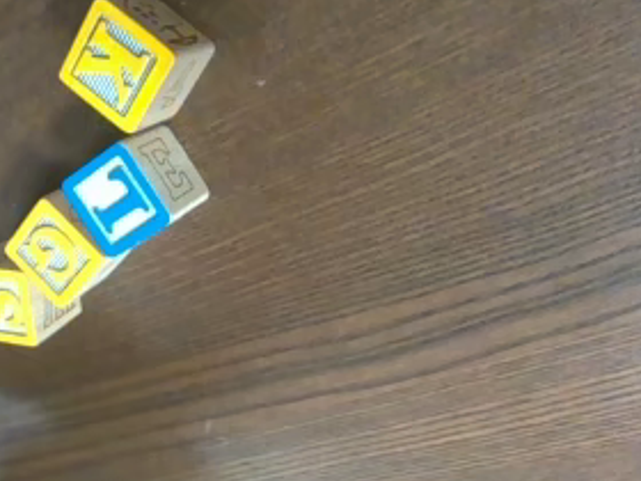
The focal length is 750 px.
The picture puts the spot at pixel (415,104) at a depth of 23.0 centimetres.
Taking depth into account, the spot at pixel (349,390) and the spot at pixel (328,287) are 4.1 centimetres apart.
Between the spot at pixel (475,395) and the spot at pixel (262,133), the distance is 11.4 centimetres.
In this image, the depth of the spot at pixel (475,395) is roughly 25.8 centimetres.
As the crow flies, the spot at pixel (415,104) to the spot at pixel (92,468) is 21.5 centimetres.
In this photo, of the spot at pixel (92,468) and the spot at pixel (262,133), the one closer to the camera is the spot at pixel (262,133).
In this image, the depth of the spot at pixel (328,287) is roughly 25.9 centimetres.
